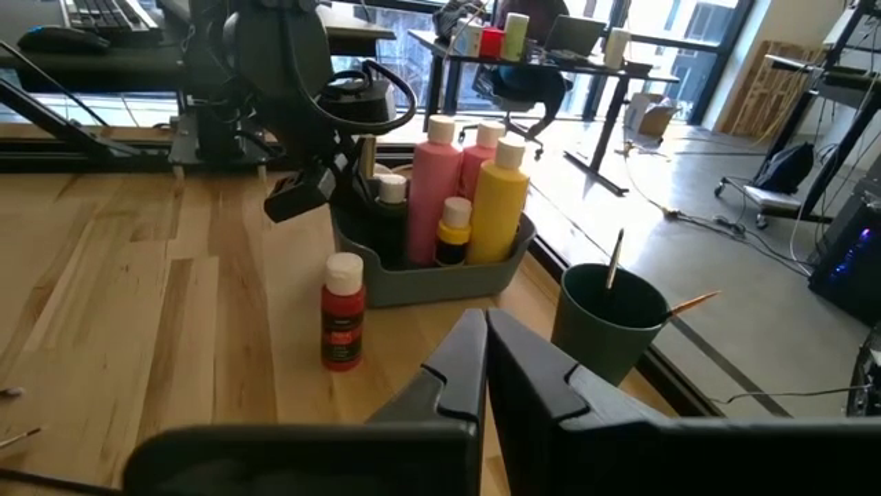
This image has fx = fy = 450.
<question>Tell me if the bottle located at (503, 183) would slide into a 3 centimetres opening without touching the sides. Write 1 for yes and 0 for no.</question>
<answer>0</answer>
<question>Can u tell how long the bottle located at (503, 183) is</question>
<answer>approximately 12.8 centimetres</answer>
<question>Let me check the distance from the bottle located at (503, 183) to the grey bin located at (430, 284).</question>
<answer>approximately 12.0 centimetres</answer>
